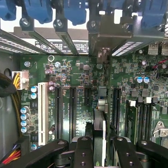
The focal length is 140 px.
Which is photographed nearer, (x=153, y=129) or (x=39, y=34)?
(x=39, y=34)

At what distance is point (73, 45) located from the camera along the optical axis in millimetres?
127

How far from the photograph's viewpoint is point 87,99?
19.4 cm

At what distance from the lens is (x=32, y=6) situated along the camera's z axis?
0.071 meters

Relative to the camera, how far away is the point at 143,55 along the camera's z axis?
18.8 centimetres

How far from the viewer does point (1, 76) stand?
6.09 inches

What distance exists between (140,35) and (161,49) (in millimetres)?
113

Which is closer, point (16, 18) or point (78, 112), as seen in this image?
point (16, 18)

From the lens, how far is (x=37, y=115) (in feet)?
0.658

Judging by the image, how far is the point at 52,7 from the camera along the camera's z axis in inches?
3.07

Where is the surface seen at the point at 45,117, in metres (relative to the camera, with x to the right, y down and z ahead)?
(-0.053, 0.045, 0.190)

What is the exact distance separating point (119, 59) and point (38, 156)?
0.154 metres

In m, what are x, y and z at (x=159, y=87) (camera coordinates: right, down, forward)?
(0.110, 0.005, 0.192)

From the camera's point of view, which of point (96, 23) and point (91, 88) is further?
point (91, 88)

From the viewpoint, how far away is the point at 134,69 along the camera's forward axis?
0.628 ft

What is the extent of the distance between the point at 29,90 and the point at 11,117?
43mm

